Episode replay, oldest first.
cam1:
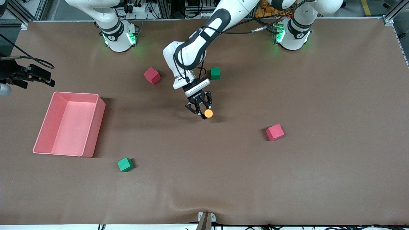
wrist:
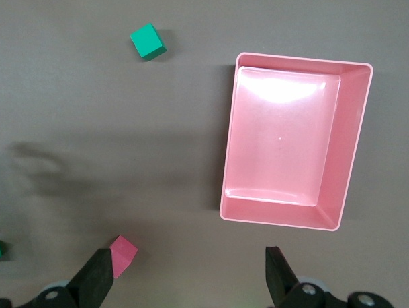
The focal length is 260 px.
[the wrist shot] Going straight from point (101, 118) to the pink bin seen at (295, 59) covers 435 millimeters.
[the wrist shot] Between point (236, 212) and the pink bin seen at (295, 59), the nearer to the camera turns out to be the pink bin seen at (295, 59).
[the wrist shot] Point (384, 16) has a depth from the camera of 517 millimeters.
